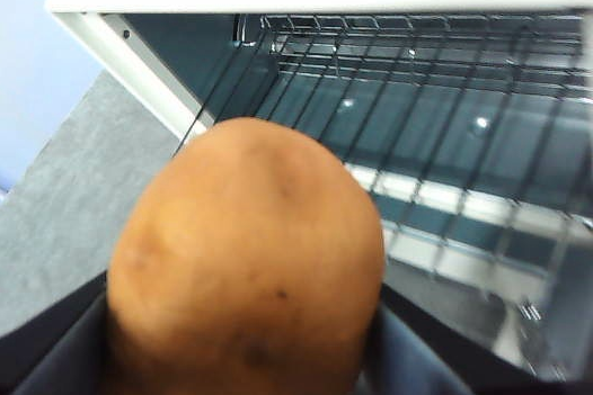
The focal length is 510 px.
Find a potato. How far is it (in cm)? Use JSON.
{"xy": [248, 274], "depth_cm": 8.8}
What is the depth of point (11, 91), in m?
1.10
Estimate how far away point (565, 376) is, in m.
0.24
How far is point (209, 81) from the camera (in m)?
0.38
